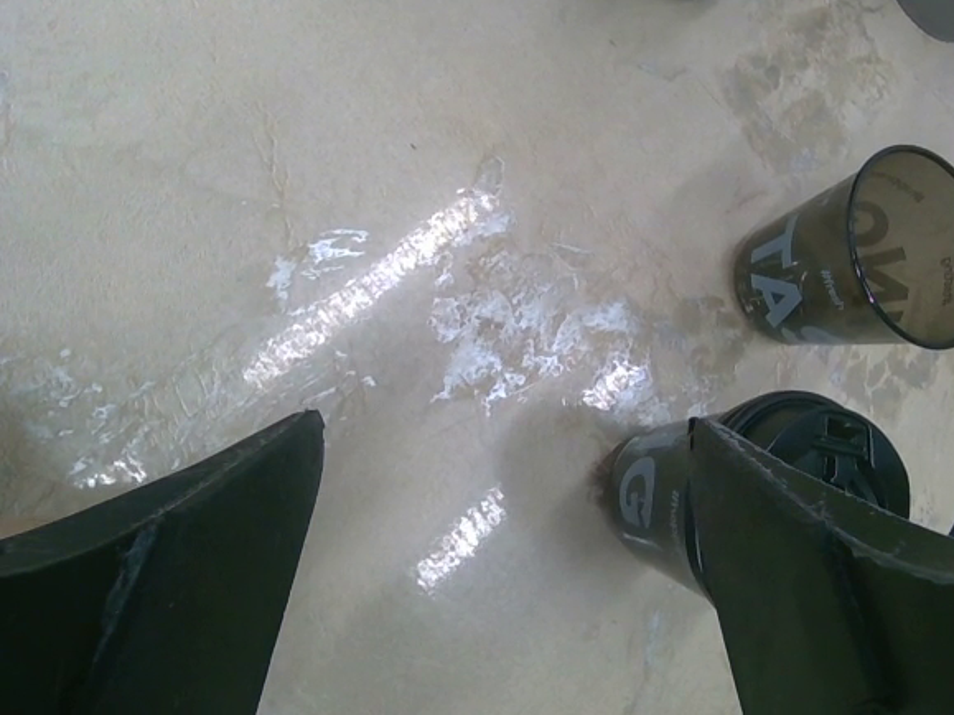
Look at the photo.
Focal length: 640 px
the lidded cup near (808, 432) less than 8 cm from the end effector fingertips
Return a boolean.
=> False
